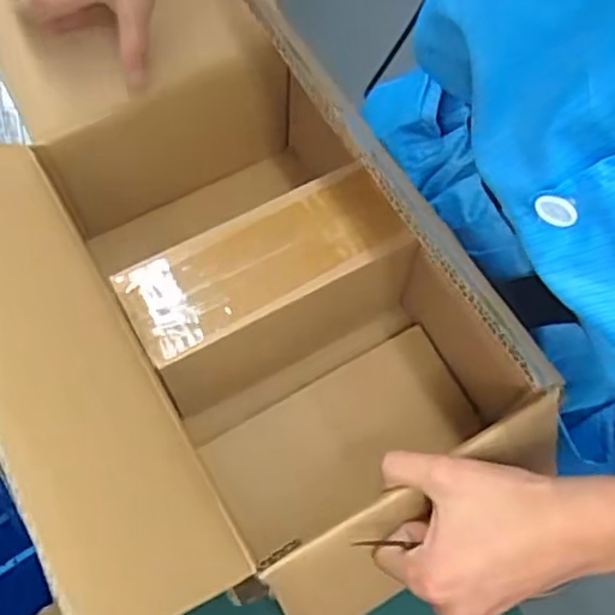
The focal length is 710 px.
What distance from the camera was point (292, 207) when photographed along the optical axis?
0.469 m

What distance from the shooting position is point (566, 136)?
30.6 cm

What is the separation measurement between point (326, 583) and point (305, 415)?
144mm

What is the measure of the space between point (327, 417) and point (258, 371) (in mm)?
64

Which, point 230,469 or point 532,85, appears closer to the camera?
point 532,85

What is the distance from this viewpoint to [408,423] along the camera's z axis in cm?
51.4

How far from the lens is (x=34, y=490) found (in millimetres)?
309

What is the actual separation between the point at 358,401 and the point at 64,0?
0.324m

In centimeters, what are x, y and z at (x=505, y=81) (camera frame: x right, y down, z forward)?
(8.7, -10.0, 31.2)

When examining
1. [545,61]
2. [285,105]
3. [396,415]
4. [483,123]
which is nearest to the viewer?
[545,61]

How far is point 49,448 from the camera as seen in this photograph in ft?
1.072

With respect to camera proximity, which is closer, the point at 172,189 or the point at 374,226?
the point at 374,226

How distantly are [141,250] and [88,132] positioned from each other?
14.5 centimetres

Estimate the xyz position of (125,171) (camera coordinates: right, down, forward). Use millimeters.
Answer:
(-137, -102, 534)

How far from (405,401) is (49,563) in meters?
0.288

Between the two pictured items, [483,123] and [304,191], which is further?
[304,191]

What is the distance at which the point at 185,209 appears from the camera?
2.006 ft

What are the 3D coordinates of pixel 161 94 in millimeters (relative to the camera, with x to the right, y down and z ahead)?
(-101, -147, 489)

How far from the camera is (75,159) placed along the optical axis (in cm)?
49.5

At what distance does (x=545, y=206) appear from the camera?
0.333 meters

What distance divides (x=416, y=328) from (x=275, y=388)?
11.8 cm

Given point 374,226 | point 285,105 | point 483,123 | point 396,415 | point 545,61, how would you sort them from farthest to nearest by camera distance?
point 285,105 > point 396,415 > point 374,226 > point 483,123 > point 545,61

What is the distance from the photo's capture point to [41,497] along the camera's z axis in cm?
31.0
